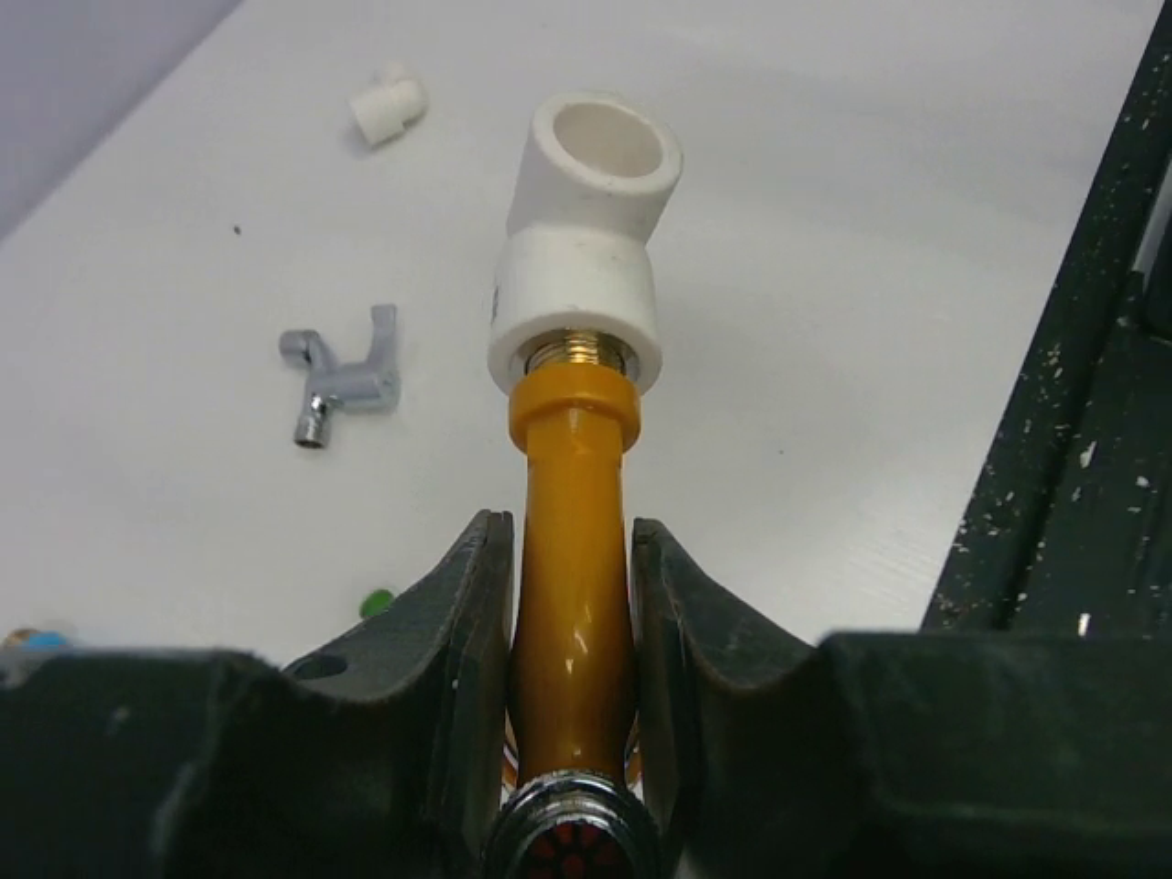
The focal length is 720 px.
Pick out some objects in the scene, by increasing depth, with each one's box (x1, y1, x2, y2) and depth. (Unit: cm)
1. white pipe fitting: [489, 92, 683, 394], 14.7 cm
2. blue plastic object: [20, 632, 71, 650], 39.1 cm
3. gray faucet: [278, 304, 399, 449], 42.5 cm
4. white pipe fitting: [350, 62, 429, 148], 51.9 cm

